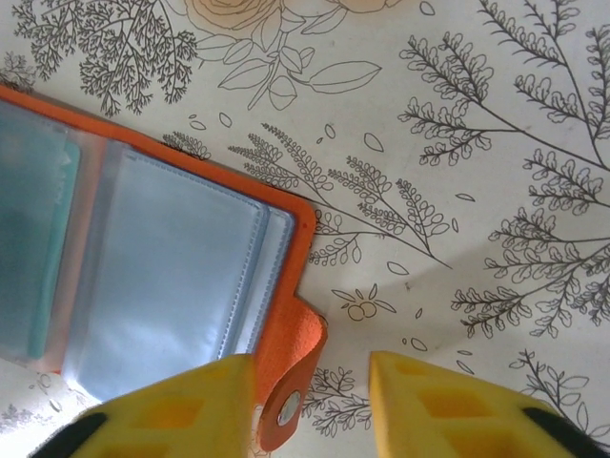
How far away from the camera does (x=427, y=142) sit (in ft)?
0.334

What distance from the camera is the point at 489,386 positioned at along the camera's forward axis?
0.232ft

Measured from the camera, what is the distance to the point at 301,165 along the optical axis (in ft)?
0.372

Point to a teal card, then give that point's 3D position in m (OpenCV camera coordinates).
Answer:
[28,239], at (-0.102, 0.004, 0.135)

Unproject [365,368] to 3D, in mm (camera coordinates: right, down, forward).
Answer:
(18, 44, 116)

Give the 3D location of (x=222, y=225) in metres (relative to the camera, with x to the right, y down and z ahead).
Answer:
(-0.027, -0.001, 0.116)

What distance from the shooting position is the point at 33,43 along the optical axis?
0.138m

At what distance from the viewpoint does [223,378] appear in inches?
3.01

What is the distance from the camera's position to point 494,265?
101mm

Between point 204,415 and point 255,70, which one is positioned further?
point 255,70

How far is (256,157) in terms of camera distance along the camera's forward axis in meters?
0.117

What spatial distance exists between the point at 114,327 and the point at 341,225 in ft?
0.299

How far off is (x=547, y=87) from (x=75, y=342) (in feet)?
0.578

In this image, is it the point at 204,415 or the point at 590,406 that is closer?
the point at 204,415

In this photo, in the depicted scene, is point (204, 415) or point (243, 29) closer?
point (204, 415)

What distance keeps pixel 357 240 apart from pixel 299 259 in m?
0.019

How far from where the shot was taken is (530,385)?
10.2cm

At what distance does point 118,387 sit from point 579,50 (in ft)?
0.583
